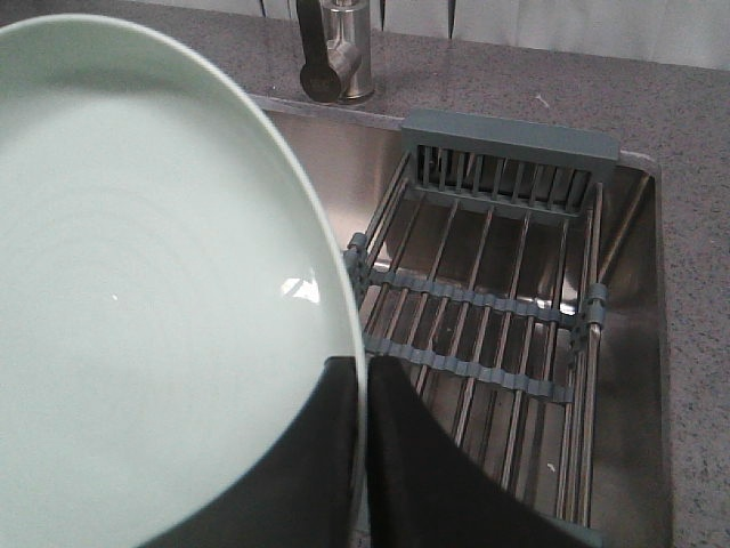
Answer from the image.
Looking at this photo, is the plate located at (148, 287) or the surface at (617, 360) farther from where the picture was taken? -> the surface at (617, 360)
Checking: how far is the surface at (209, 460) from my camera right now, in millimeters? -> 149 millimeters
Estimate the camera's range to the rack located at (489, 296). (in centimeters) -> 47.4 centimeters
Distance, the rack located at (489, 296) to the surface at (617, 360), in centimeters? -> 11.5 centimeters
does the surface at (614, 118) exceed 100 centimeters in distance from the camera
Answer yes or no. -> no
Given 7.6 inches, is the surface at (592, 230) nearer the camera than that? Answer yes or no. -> no
